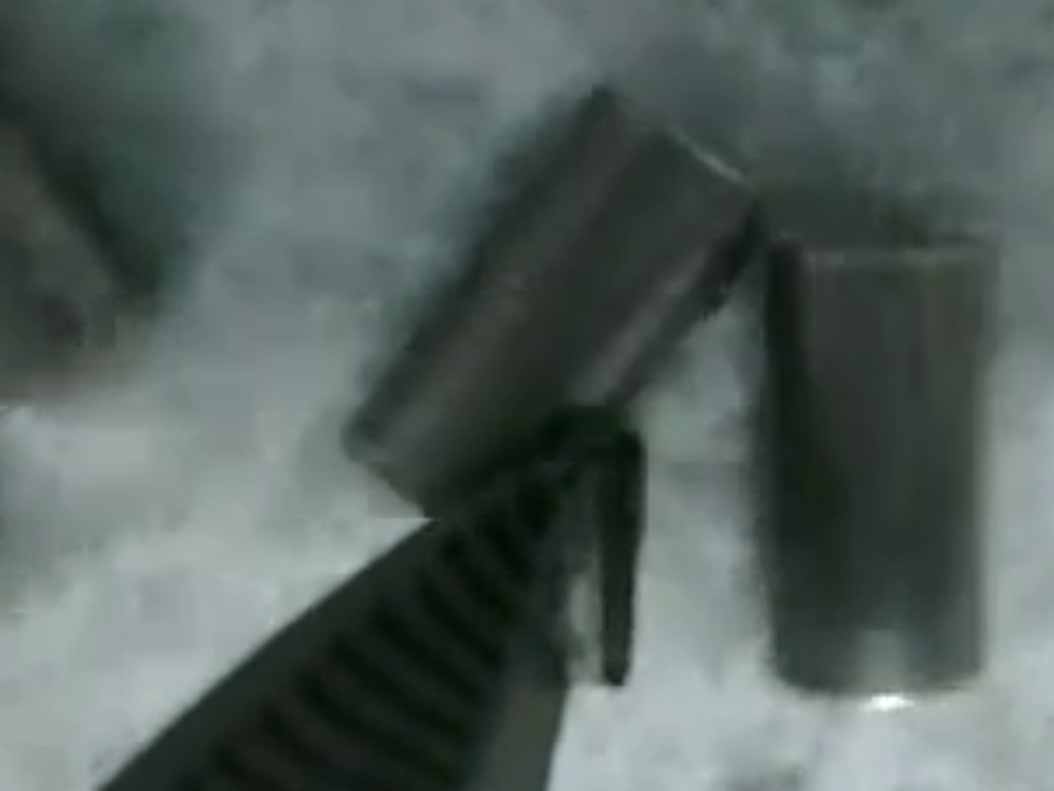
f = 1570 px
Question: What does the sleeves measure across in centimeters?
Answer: 2 cm

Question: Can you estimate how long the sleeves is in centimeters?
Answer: 3 cm

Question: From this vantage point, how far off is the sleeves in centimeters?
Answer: 12 cm

